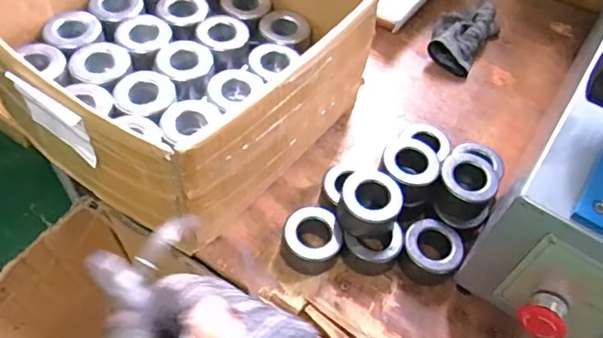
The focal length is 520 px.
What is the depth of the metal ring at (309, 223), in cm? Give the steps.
Endpoints: (312, 206), (312, 275)
Physical span: about 7.2 cm
Span in the image = 275 - 206 = 69 px
Distance from the camera = focal length * physical span / span in the image = 520 * 7.2 / 69 = 54.3 cm
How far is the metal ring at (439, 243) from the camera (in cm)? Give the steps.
Endpoints: (431, 218), (431, 285)
Physical span: about 7.0 cm
Span in the image = 285 - 218 = 67 px
Distance from the camera = focal length * physical span / span in the image = 520 * 7.0 / 67 = 54.3 cm
